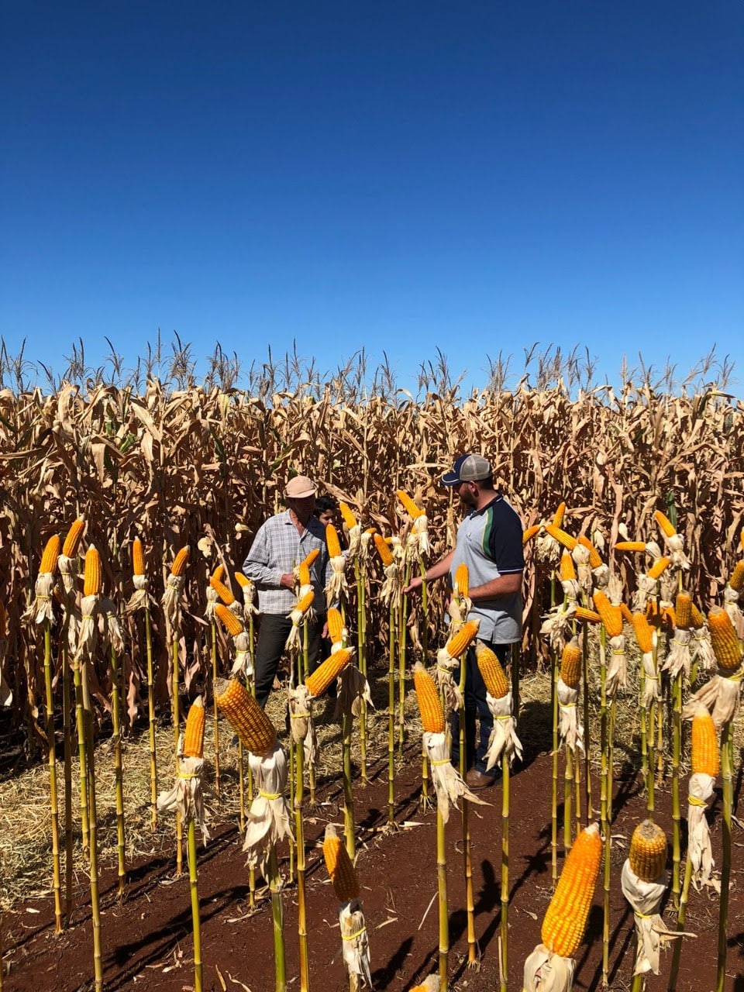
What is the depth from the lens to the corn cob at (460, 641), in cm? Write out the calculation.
Opposite edges: (479, 620), (449, 655)
Real size across the view ≈ 14.5 cm
Size in pixels = √((479 − 449)² + (655 − 620)²) = 46 px
Focal length ≈ 690 px
Distance = focal length × real size ÷ size in pixels = 690 × 14.5 ÷ 46 = 217.5 cm
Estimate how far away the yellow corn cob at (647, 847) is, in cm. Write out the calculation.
Opposite edges: (652, 820), (644, 881)
Real size across the view ≈ 12.4 cm
Size in pixels = √((652 − 644)² + (881 − 820)²) = 62 px
Distance = focal length × real size ÷ size in pixels = 690 × 12.4 ÷ 62 = 138.0 cm
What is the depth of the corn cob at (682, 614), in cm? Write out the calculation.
Opposite edges: (683, 592), (683, 630)
Real size across the view ≈ 14.8 cm
Size in pixels = 630 − 592 = 38 px
Distance = focal length × real size ÷ size in pixels = 690 × 14.8 ÷ 38 = 268.7 cm
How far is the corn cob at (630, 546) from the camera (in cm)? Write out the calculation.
Opposite edges: (615, 545), (646, 547)
Real size across the view ≈ 16.9 cm
Size in pixels = √((646 − 615)² + (547 − 545)²) = 31 px
Distance = focal length × real size ÷ size in pixels = 690 × 16.9 ÷ 31 = 376.2 cm
